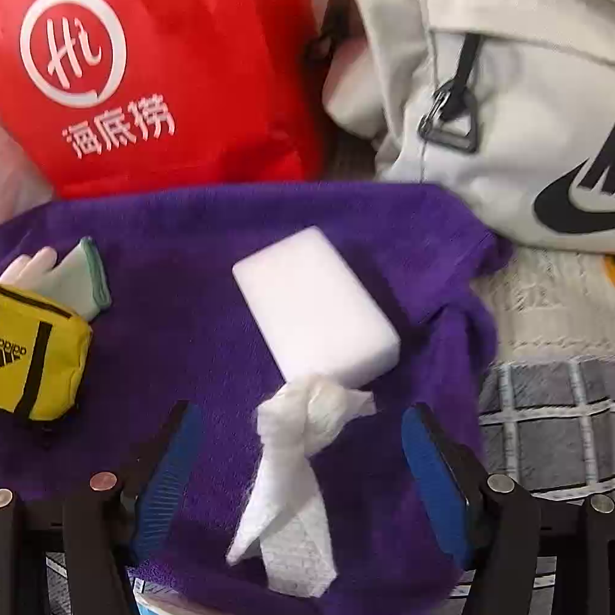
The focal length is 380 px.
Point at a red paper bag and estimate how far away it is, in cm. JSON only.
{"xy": [137, 39], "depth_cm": 14.5}
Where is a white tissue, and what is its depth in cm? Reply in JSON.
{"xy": [309, 412], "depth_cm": 11.1}
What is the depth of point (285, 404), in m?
0.11
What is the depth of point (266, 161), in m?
0.21
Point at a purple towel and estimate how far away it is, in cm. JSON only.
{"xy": [178, 332], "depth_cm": 20.7}
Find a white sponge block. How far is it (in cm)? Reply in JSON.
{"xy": [319, 324], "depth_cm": 15.8}
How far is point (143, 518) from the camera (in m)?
0.06
